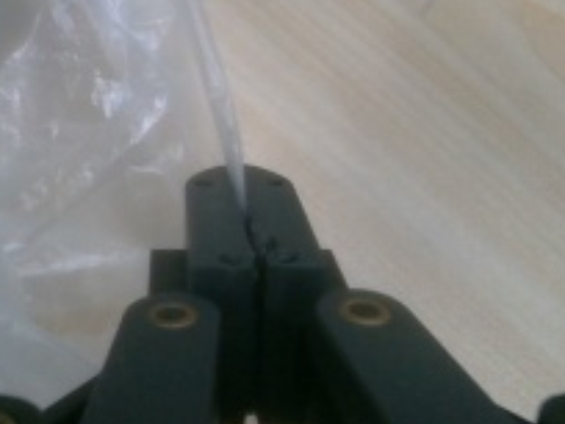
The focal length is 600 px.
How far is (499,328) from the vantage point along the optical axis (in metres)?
0.138

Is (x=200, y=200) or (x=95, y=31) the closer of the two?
(x=200, y=200)

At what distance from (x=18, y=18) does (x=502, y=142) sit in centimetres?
11.4

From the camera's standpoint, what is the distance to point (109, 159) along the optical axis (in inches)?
4.82

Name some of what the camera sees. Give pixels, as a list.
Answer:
- film (9, 162)

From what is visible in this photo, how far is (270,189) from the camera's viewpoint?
99 millimetres

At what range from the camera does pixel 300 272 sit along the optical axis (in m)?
0.081

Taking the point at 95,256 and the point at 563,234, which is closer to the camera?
the point at 95,256

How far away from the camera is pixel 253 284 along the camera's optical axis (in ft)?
0.267

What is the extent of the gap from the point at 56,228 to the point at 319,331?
0.068 m

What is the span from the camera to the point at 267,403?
81mm

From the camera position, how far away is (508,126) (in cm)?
14.8

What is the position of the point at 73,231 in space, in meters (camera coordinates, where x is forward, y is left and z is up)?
(0.118, 0.042, -0.004)

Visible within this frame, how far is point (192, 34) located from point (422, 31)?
2.21 inches

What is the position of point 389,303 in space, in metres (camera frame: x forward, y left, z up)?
(0.077, -0.012, -0.011)

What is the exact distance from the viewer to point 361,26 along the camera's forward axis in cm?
15.0

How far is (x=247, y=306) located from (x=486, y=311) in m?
0.075
